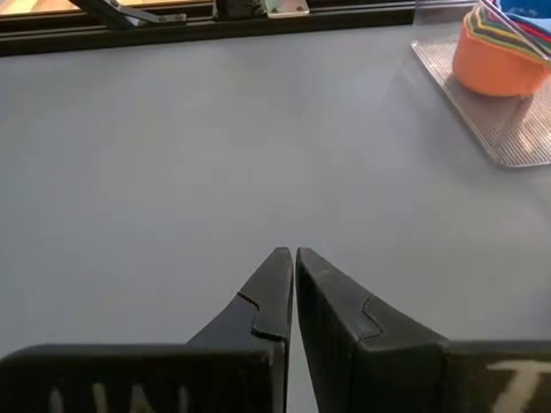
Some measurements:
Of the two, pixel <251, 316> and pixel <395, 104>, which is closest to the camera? Pixel <251, 316>, by the look of it.
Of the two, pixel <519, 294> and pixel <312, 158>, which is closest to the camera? Pixel <519, 294>, by the look of it.
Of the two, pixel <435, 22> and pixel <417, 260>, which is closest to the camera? Pixel <417, 260>, by the look of it.
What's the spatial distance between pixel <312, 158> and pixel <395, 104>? Roughly 11.3 cm in a straight line.
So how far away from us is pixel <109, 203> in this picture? Around 30.0 cm.
